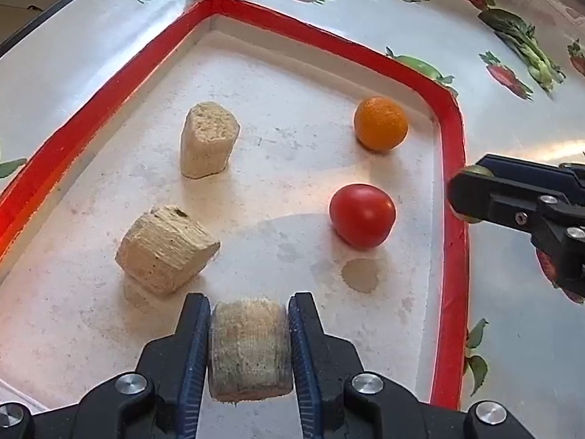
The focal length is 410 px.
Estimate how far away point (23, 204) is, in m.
0.164
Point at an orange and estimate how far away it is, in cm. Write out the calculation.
Location: (380, 123)
Edge pixels: (380, 96), (380, 151)
Size in the image = 151 − 96 = 55 px
Real size ≈ 3.4 cm
Depth = focal length × real size / size in the image = 410 × 3.4 / 55 = 25.3 cm
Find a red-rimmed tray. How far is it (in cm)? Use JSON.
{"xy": [39, 254], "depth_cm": 17.0}
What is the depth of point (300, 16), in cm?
36.1
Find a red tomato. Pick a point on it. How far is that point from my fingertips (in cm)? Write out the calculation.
Where the fingertips would meet: at (246, 306), depth ≈ 13.1 cm
Red tomato: at (362, 211), depth ≈ 19.3 cm
Ahead = object depth − fingertip depth = 19.3 − 13.1 = 6.2 cm
Right of the fingertips ≈ 5.6 cm
Down from the fingertips ≈ -2.9 cm
Straight-line distance = √(ahead² + right² + down²) = √(6.2² + 5.6² + (-2.9)²) = 8.8 cm
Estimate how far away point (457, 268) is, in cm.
18.7
